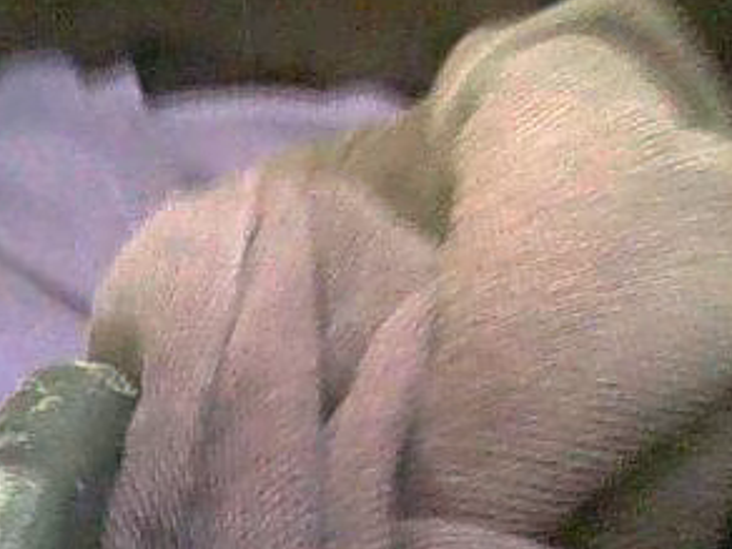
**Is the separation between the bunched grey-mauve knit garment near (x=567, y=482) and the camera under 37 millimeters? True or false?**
False

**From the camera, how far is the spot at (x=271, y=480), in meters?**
Around 0.077 meters.

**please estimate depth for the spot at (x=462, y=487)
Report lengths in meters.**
Roughly 0.079 meters.

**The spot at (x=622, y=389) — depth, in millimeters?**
I'd estimate 79 millimeters.

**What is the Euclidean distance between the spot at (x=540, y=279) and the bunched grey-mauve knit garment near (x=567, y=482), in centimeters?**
~1.7 centimeters

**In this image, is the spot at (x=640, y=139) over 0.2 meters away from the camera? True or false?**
False

